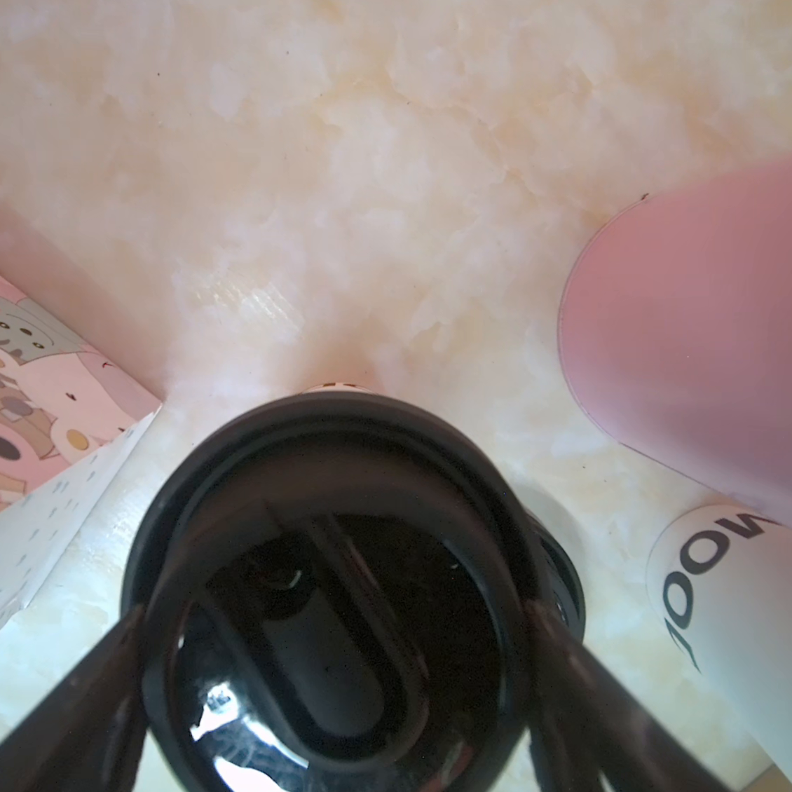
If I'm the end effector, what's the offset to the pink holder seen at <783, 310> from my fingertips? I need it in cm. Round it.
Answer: The fingertips need to go 10 cm right, 5 cm up and 3 cm forward.
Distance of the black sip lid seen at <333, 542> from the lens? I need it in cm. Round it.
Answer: Maybe 8 cm.
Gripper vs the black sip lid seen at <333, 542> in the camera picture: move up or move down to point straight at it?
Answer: Camera frame says up.
